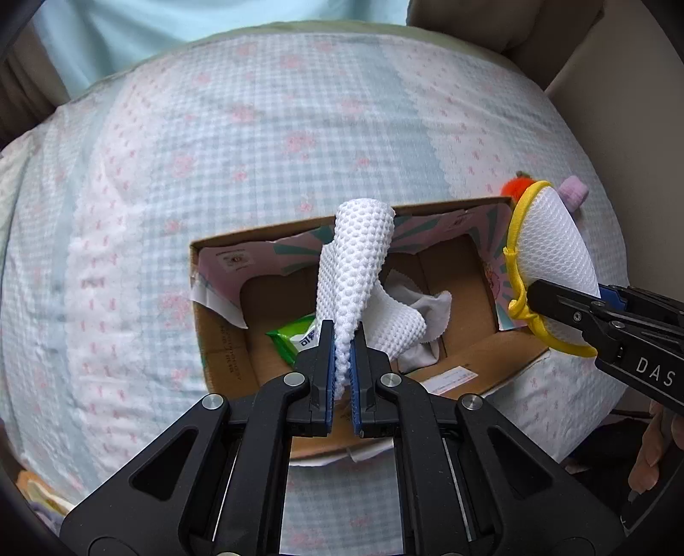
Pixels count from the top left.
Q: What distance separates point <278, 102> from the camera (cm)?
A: 34.9cm
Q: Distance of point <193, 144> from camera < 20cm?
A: No
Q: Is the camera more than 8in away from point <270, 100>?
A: Yes
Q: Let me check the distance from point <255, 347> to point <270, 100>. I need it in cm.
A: 35.8cm
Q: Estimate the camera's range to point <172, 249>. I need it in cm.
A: 27.5cm
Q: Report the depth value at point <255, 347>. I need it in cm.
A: 25.2cm
